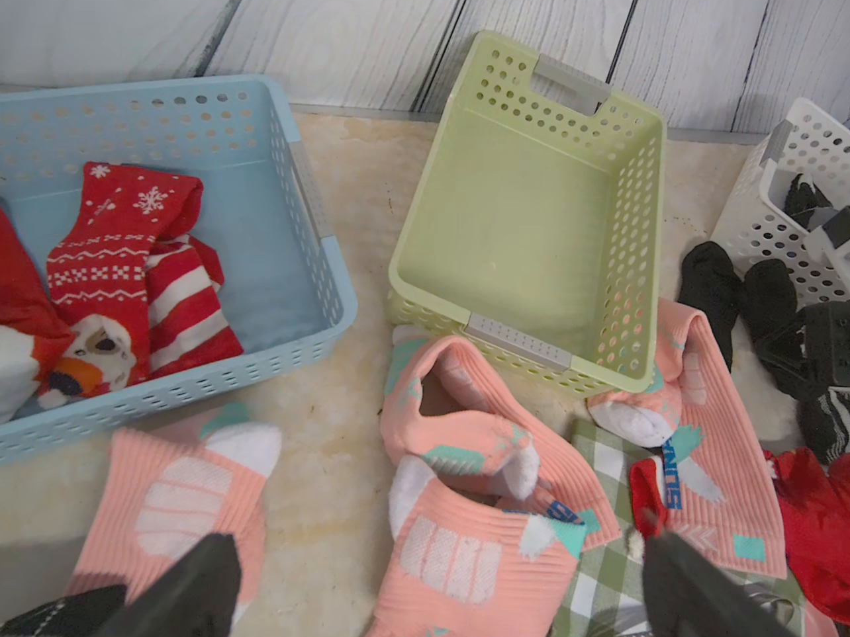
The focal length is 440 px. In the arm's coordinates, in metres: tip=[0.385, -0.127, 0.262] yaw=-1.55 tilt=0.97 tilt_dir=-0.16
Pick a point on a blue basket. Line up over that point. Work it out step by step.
Blue basket: pixel (315, 231)
Spot straight below the gripper: (337, 542)
Gap right in the picture ~ -0.038 m
Gap up in the picture ~ 0.182 m
Picture right, in the arm's axes = (cos(yaw), sin(yaw)) = (cos(-1.55), sin(-1.55)) = (0.021, -1.000)
Picture up, in the arm's axes = (-sin(yaw), cos(yaw)) = (1.000, 0.021)
Move = gap right * picture right + gap up * picture up = -0.038 * (0.021, -1.000) + 0.182 * (1.000, 0.021) = (0.181, 0.042) m
Target = tip + move = (0.385, -0.127) + (0.181, 0.042) = (0.566, -0.085) m
Length of the move = sqrt(0.181**2 + 0.042**2) = 0.186 m
Lined up before moving (within 0.02 m)? 0.186 >= 0.02, so no
